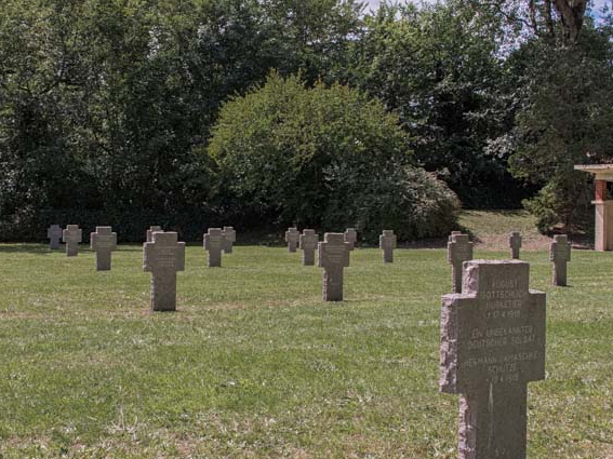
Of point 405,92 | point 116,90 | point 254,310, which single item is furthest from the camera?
point 405,92

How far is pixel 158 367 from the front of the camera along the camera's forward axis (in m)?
6.99

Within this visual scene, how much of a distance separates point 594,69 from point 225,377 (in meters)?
27.3

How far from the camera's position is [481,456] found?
4.00 metres

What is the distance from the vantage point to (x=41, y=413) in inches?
216

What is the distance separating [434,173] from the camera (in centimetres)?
3876

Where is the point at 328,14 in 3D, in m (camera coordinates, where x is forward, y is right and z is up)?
(43.28, 1.22, 12.19)

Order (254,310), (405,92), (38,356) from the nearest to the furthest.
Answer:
1. (38,356)
2. (254,310)
3. (405,92)

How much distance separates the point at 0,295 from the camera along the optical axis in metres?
12.3

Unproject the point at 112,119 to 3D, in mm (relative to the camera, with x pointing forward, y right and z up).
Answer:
(36118, -9127, 5207)

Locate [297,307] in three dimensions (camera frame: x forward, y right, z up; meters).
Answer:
(11.61, -0.13, -1.16)

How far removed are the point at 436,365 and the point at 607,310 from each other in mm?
5260

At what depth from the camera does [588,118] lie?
100 ft

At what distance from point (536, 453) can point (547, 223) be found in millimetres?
29828

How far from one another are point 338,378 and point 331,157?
27.0 meters

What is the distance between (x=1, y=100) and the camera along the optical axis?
3273 centimetres

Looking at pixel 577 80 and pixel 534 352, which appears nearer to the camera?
pixel 534 352

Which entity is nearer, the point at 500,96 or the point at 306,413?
the point at 306,413

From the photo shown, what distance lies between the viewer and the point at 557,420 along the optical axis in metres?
5.71

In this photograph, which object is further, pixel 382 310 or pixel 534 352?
pixel 382 310

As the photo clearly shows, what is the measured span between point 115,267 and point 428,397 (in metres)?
13.5

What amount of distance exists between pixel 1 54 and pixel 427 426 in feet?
105

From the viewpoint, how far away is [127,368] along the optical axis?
272 inches
